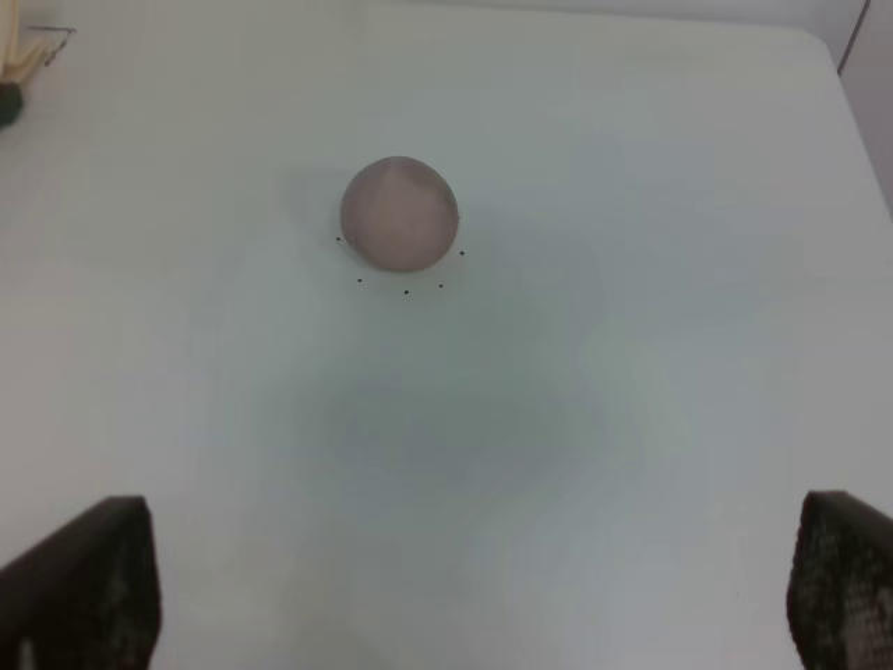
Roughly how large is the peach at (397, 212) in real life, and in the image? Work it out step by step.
Actual span: about 6.6 cm
Opposite edges: (358, 173), (442, 257)
Span in the image = sqrt((442 - 358)^2 + (257 - 173)^2) = 119 px
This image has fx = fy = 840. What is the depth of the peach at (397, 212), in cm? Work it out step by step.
Depth = focal length * actual span / span in the image = 840 * 6.6 / 119 = 46.6 cm
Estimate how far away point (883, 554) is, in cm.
9.7
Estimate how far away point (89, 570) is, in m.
0.099
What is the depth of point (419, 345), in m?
0.461
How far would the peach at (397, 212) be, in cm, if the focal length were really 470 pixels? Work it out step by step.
Depth = focal length * actual span / span in the image = 470 * 6.6 / 119 = 26.1 cm
